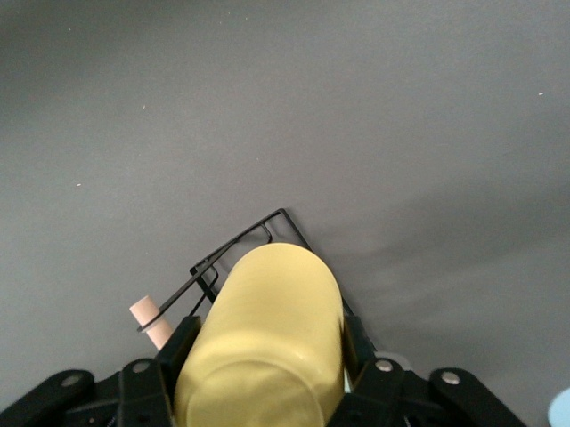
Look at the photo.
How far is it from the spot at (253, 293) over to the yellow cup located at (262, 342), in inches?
1.1 in
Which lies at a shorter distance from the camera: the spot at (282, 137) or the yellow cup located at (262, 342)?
the yellow cup located at (262, 342)
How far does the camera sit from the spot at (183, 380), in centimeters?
11.1 cm
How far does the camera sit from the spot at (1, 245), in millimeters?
446 mm
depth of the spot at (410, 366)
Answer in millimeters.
369 mm
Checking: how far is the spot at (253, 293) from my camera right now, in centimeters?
13.4 cm
